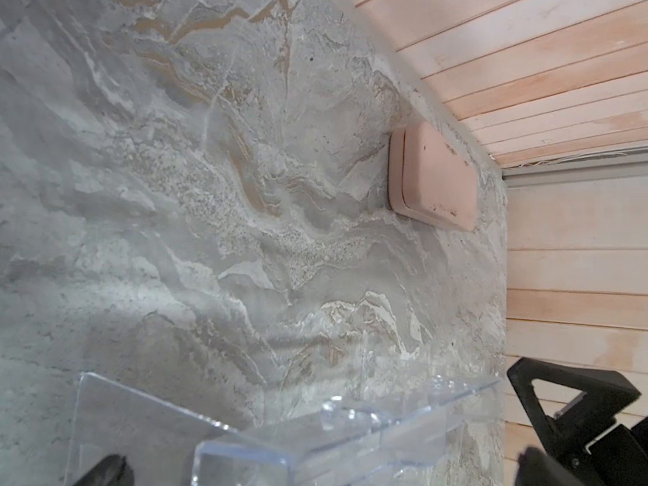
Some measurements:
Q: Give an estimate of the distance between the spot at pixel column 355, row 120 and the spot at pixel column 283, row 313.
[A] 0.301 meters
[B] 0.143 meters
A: [B]
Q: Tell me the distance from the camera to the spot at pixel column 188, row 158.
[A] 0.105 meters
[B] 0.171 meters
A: [B]
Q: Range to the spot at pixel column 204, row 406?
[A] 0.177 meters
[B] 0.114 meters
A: [A]
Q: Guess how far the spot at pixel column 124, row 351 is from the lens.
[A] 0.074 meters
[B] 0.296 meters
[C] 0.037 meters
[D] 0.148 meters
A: [D]
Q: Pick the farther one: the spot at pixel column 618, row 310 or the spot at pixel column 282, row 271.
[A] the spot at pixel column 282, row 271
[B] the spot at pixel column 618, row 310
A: [B]
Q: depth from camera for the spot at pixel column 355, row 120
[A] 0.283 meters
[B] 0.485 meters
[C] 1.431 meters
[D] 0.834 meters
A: [A]
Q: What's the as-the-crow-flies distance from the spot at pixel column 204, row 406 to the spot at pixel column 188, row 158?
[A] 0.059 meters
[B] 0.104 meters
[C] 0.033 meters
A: [B]
